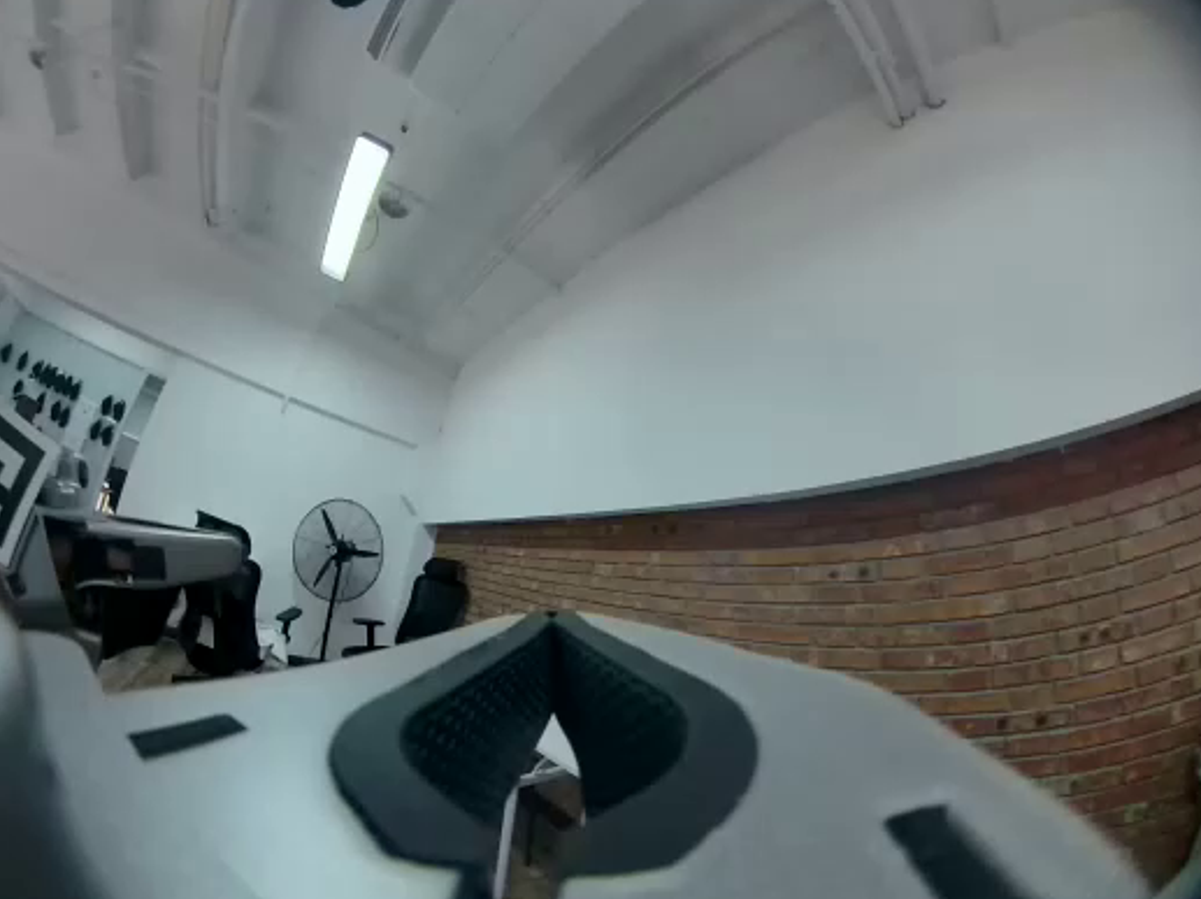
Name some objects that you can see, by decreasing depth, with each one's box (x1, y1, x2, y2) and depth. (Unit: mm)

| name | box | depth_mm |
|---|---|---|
| black pedestal fan | [293, 499, 383, 660] | 2349 |
| black office chair | [341, 558, 469, 657] | 2274 |
| fluorescent ceiling light | [321, 135, 393, 281] | 1350 |

